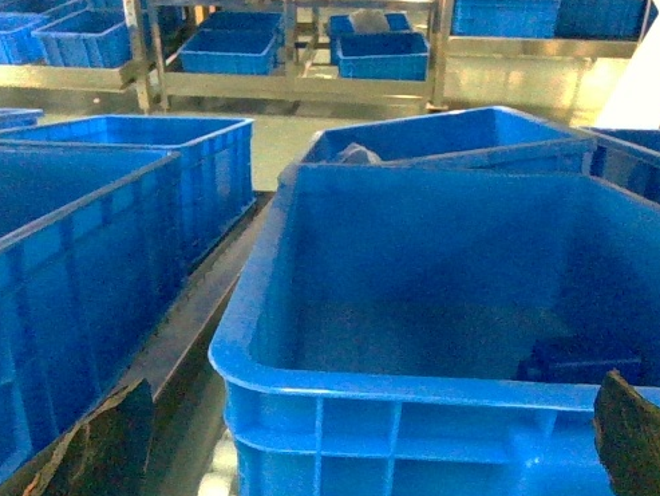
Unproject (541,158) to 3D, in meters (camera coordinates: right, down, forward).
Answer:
(0.242, -0.101, 0.623)

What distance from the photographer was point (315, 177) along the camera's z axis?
59.3cm

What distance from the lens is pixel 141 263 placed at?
546 millimetres

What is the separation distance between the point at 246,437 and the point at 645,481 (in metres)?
0.14

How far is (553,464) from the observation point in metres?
0.18

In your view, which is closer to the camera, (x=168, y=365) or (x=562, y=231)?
(x=168, y=365)

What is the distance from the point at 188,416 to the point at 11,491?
41.9 centimetres

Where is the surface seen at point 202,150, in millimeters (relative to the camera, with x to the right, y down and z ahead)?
(-186, -141, 795)

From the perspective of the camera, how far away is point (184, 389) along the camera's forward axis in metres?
0.49

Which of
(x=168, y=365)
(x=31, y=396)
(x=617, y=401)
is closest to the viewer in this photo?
(x=617, y=401)

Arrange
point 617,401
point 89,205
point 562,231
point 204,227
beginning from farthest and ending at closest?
1. point 204,227
2. point 562,231
3. point 89,205
4. point 617,401

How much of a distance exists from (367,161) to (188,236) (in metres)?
0.29

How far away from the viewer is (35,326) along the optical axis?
351mm

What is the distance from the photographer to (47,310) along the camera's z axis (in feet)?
1.20

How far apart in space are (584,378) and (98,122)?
1.00 m

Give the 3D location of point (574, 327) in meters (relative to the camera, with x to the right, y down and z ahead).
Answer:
(0.266, 0.087, 0.580)

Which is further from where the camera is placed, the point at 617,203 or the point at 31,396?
the point at 617,203

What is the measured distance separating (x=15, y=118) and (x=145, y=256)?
2.342 ft

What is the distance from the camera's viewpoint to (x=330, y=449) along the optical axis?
0.19 meters

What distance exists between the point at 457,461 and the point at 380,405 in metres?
0.04

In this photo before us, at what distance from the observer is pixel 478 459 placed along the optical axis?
0.19m

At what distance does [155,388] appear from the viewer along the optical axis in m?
0.45

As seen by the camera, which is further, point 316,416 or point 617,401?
point 316,416
